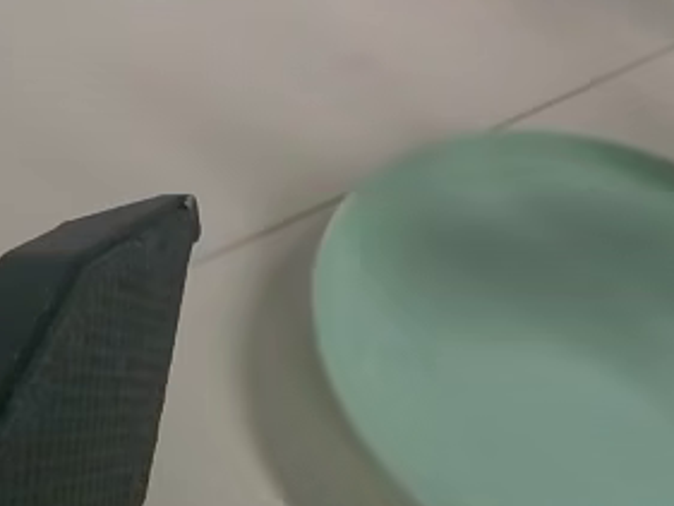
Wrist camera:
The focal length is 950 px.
1. Between the spot at pixel (591, 286) and the spot at pixel (584, 435), which is further from where the shot was taken?
a: the spot at pixel (584, 435)
b: the spot at pixel (591, 286)
b
2. At what distance from the camera does the spot at pixel (291, 190) appear?
a: 53.8 cm
b: 33.3 cm
b
3. Is the spot at pixel (123, 245) nearer to the camera than the spot at pixel (670, 428), or the other way round?
a: the spot at pixel (670, 428)
b: the spot at pixel (123, 245)
b
